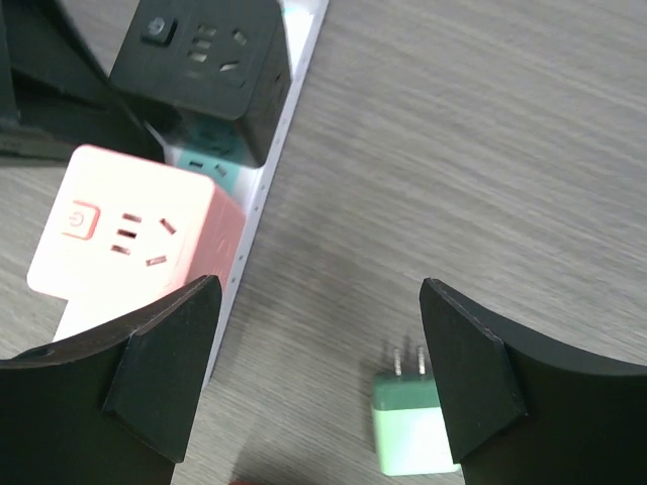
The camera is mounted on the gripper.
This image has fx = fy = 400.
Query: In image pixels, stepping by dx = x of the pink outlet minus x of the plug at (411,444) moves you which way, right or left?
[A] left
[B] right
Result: A
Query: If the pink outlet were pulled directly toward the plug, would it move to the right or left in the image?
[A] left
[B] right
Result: B
